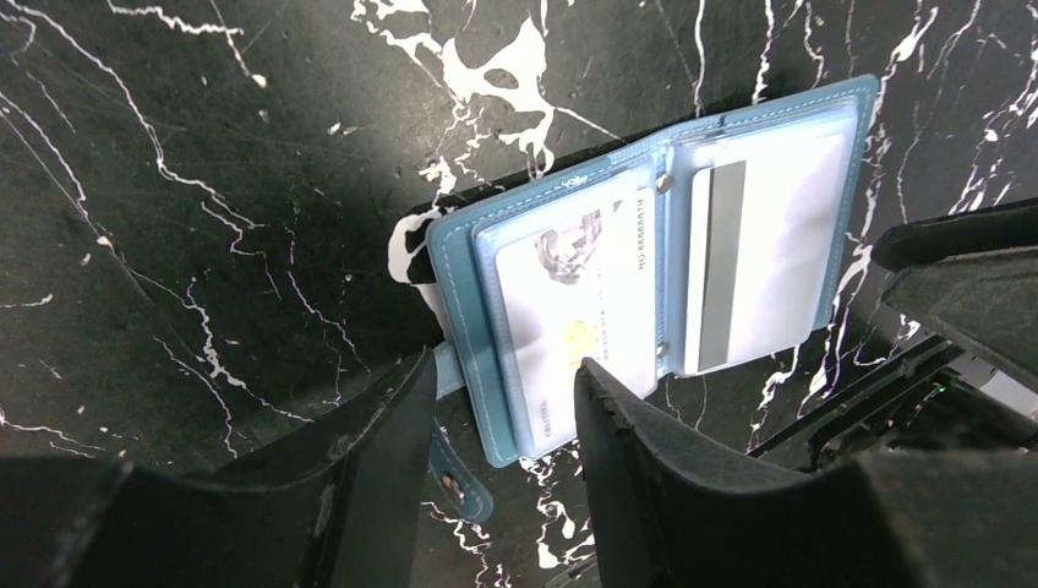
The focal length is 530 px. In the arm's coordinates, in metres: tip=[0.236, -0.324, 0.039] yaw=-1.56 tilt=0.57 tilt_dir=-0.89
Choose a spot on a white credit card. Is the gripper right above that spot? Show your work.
White credit card: at (574, 270)
Where the gripper would land: (483, 340)
Error right in the picture ~ 0.029 m
Error up in the picture ~ 0.019 m
Picture right, in the arm's axes = (cos(yaw), sin(yaw)) = (cos(-1.56), sin(-1.56)) = (0.011, -1.000)
Picture up, in the arm's axes = (-sin(yaw), cos(yaw)) = (1.000, 0.011)
Move = error right * picture right + error up * picture up = 0.029 * (0.011, -1.000) + 0.019 * (1.000, 0.011) = (0.019, -0.029) m
New position = tip + move = (0.236, -0.324) + (0.019, -0.029) = (0.255, -0.353) m
Length of the move = sqrt(0.019**2 + (-0.029)**2) = 0.035 m
Lined up (within 0.02 m)? 0.035 >= 0.02, so no
